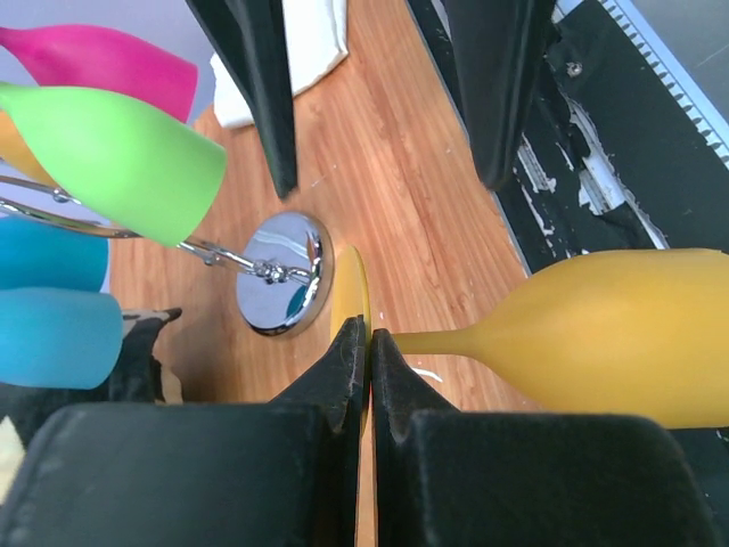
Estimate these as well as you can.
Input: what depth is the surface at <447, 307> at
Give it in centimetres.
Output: Approx. 37.8 centimetres
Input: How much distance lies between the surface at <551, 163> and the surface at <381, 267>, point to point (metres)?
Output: Approx. 0.176 metres
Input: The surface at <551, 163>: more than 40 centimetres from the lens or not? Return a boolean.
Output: False
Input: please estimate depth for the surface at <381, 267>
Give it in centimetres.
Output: Approx. 43.1 centimetres
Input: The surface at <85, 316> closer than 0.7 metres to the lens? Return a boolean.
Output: True
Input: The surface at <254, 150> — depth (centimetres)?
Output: Approx. 61.6 centimetres
